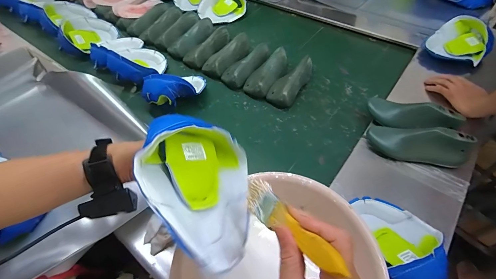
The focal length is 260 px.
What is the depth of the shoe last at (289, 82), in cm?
81.8
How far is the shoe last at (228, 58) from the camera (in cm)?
93.5
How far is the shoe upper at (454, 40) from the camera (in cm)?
84.7
